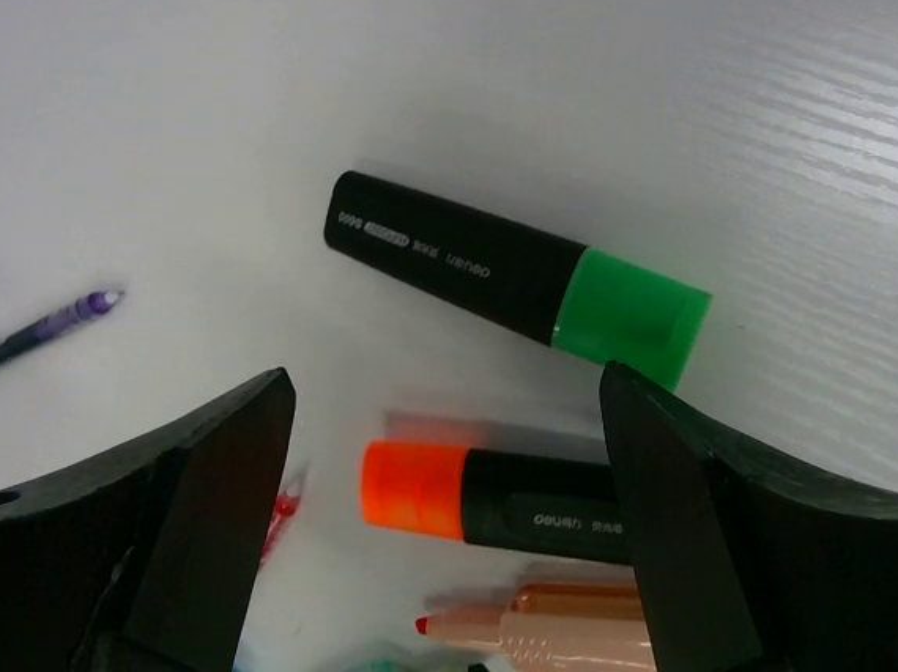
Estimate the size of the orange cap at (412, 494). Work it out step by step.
True span ≈ 2.4 cm
Endpoints: (409, 531), (417, 445)
Apparent span = √((417 - 409)² + (531 - 445)²) = 86 px
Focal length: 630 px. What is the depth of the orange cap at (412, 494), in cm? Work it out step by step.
Depth = focal length × true span / apparent span = 630 × 2.4 / 86 = 17.6 cm
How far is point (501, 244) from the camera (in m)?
0.154
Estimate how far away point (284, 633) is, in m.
0.220
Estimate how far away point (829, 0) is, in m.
0.132
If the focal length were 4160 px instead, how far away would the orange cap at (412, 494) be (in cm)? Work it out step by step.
Depth = focal length × true span / apparent span = 4160 × 2.4 / 86 = 116.1 cm
